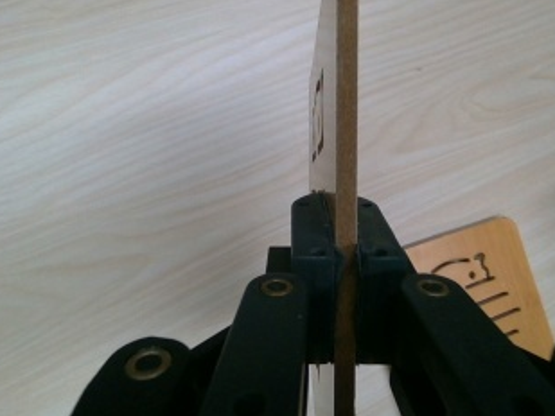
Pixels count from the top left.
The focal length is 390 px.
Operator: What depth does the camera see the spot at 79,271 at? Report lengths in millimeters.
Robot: 254 mm
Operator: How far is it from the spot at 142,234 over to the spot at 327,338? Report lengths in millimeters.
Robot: 209 mm
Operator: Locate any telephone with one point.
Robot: no telephone in this image
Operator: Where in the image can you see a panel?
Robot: 347,101
